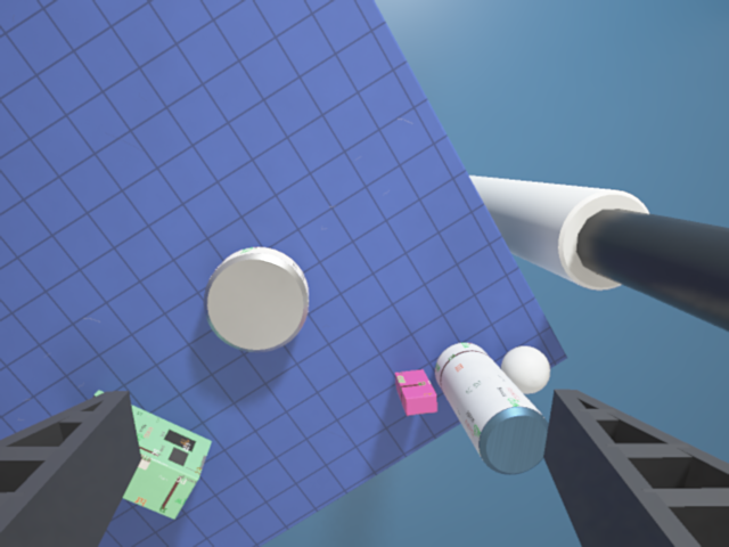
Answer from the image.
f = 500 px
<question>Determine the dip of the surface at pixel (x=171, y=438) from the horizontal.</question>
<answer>around 90°</answer>
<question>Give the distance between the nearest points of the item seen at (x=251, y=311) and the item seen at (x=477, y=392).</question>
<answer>around 132 millimetres</answer>
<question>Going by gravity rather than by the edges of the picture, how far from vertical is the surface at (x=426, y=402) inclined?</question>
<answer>around 89°</answer>
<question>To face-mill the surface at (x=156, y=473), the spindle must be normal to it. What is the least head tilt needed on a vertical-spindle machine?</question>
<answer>around 0°</answer>
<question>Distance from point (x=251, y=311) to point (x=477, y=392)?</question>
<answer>around 190 millimetres</answer>
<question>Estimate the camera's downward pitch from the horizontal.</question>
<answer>around 76°</answer>
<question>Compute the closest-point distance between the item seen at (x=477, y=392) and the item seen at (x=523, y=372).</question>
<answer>around 6 millimetres</answer>
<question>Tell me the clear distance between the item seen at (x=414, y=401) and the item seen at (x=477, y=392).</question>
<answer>around 11 millimetres</answer>
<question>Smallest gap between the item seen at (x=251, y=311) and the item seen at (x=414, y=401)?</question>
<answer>around 103 millimetres</answer>
